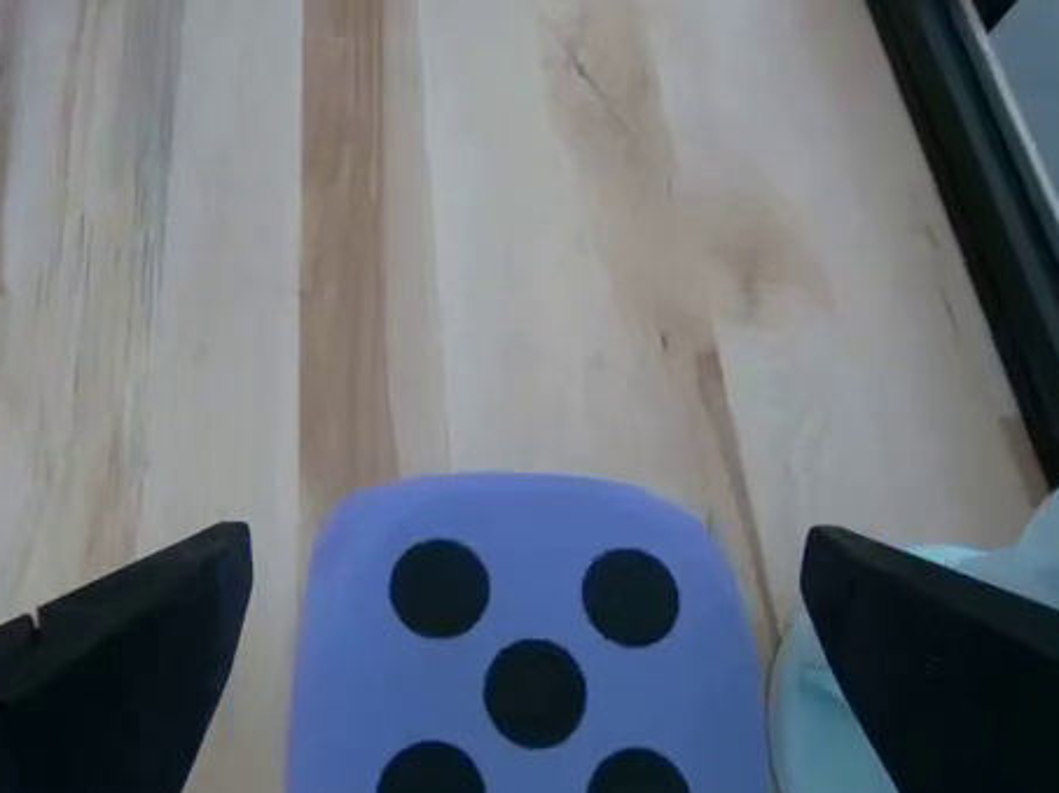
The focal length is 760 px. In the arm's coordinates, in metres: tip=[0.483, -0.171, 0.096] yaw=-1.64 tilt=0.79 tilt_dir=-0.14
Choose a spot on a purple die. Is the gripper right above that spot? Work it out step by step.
Purple die: pixel (529, 705)
Where the gripper would land: (512, 587)
Gap right in the picture ≈ 0.002 m
Gap up in the picture ≈ -0.019 m
Picture right, in the arm's axes = (cos(yaw), sin(yaw)) = (cos(-1.64), sin(-1.64)) = (-0.069, -0.998)
Picture up, in the arm's axes = (-sin(yaw), cos(yaw)) = (0.998, -0.069)
Move = gap right * picture right + gap up * picture up = 0.002 * (-0.069, -0.998) + (-0.019) * (0.998, -0.069) = (-0.019, -0.001) m
Goal = tip + move = (0.483, -0.171) + (-0.019, -0.001) = (0.464, -0.172) m
Length of the move = sqrt((-0.019)^2 + (-0.001)^2) = 0.019 m
Lined up (within 0.02 m)? 0.019 < 0.02, so yes
